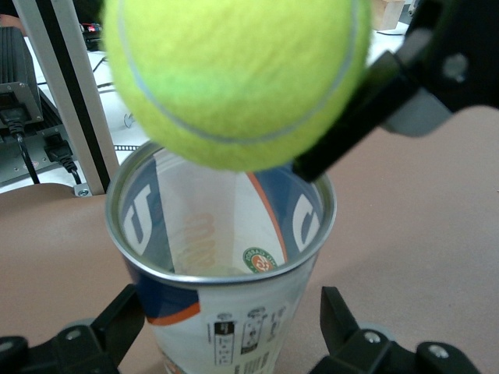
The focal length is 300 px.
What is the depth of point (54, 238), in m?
0.318
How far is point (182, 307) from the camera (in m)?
0.099
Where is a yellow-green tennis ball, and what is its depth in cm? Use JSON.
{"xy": [235, 83], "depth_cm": 7.6}
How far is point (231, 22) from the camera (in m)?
0.071
